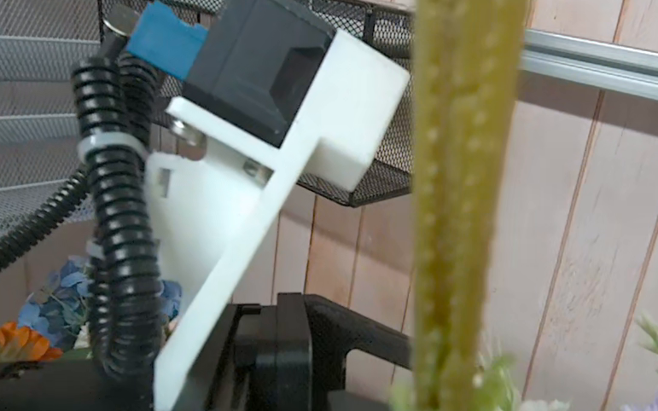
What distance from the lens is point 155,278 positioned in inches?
5.01

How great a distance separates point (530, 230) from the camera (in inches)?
19.03

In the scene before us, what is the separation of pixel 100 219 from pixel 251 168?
0.033 meters

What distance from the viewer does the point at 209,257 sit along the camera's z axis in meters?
0.143

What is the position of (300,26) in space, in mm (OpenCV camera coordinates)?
(-5, -38, 135)

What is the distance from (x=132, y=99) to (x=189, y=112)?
2.0 cm

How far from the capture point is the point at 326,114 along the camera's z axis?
0.442 ft

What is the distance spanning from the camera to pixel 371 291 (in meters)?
0.616

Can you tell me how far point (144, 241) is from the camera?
12.8 cm

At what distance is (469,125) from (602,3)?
0.437 metres

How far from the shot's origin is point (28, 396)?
13.4 centimetres

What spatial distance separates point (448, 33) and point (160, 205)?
105 mm

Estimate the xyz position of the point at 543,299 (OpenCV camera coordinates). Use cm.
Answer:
(19.1, 7.9, 48.3)

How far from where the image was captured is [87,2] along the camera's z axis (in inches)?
28.49

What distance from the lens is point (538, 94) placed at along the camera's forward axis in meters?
0.464

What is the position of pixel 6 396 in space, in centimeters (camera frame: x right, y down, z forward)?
(-6.7, 3.9, 13.4)

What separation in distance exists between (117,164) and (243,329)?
0.179 feet
